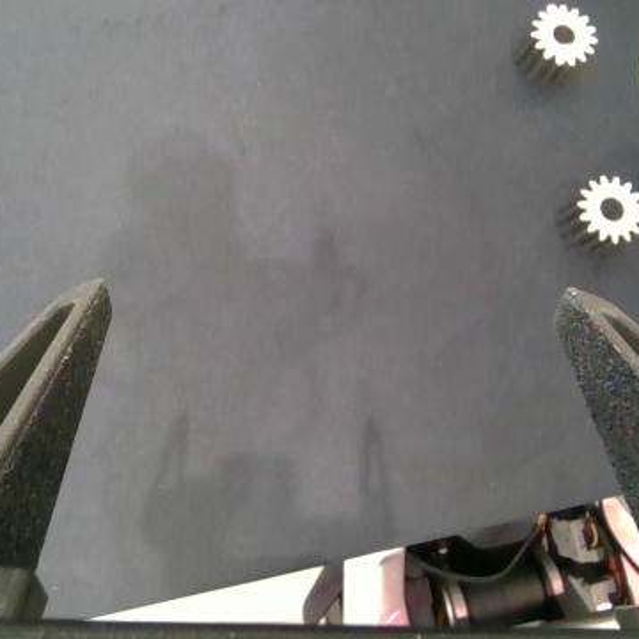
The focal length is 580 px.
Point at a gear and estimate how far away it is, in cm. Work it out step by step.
Pixel: (560, 43)
Endpoints: (531, 34), (586, 59)
Size in pixels = sqrt((586 - 531)^2 + (59 - 34)^2) = 60 px
Real size: about 3.7 cm
Depth = focal length * real size / size in pixels = 580 * 3.7 / 60 = 35.8 cm
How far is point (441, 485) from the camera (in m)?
0.327
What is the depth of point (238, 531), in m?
0.315
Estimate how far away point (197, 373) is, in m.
0.328
